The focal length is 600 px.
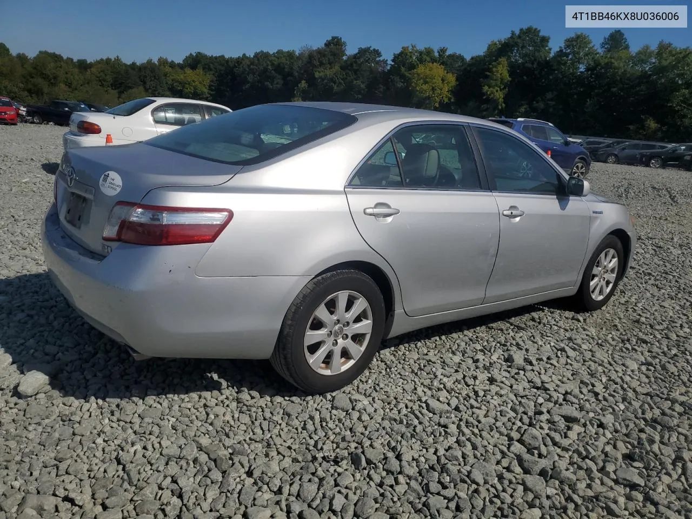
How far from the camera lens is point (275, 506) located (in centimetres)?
256

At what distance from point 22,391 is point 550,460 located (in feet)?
9.04

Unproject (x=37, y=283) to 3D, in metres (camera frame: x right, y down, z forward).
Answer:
(-2.44, 0.19, 4.79)

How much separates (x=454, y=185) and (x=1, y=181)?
822cm

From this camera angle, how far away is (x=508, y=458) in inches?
119

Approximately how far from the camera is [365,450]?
2.98 m

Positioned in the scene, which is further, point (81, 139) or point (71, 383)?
point (81, 139)

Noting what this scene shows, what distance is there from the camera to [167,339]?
114 inches

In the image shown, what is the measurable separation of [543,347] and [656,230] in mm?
6302

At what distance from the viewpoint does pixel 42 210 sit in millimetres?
7512

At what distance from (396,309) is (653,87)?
5496 centimetres

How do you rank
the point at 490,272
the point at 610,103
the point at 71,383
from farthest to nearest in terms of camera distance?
the point at 610,103 → the point at 490,272 → the point at 71,383

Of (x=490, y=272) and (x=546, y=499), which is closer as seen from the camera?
(x=546, y=499)

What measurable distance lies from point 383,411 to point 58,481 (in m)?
1.64

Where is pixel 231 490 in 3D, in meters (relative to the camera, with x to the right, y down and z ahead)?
(-0.50, 1.01, 2.65)

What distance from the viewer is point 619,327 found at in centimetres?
498

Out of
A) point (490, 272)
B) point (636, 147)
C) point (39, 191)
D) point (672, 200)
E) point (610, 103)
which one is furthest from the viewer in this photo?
point (610, 103)

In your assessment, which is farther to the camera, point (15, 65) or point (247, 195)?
point (15, 65)

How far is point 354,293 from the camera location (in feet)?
11.0

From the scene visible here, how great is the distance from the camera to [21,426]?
298 centimetres

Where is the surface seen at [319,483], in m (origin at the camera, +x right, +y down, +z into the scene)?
(-0.12, 1.01, 2.74)

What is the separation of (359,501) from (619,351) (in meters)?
2.73

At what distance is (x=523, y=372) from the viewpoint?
3986 millimetres
